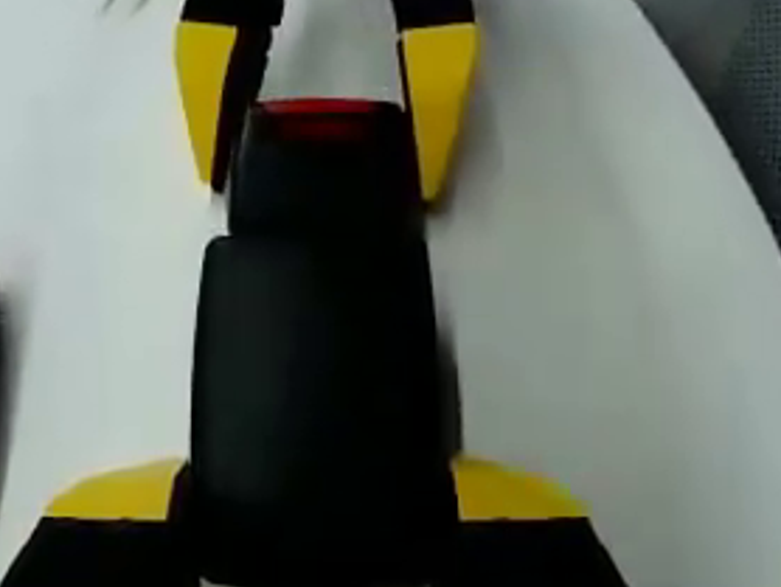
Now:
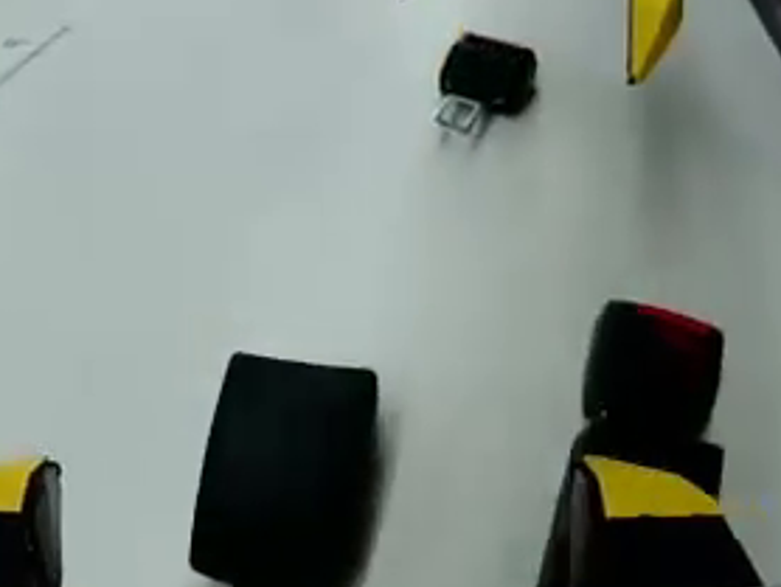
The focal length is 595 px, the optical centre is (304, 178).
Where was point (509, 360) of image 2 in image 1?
[163, 207]
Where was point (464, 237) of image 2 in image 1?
[117, 89]
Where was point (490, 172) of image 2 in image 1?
[155, 22]
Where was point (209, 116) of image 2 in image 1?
out of view
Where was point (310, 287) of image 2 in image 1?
out of view
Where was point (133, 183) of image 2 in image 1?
out of view
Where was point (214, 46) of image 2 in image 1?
out of view
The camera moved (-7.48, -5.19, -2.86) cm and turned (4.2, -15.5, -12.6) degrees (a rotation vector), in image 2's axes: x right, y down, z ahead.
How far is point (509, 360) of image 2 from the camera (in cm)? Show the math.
Same point in image 1: (163, 207)
Lens distortion: too large to triangulate
Estimated depth ≈ 21.0 cm
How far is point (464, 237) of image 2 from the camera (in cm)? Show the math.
Same point in image 1: (117, 89)
Lens distortion: too large to triangulate
Estimated depth ≈ 25.8 cm
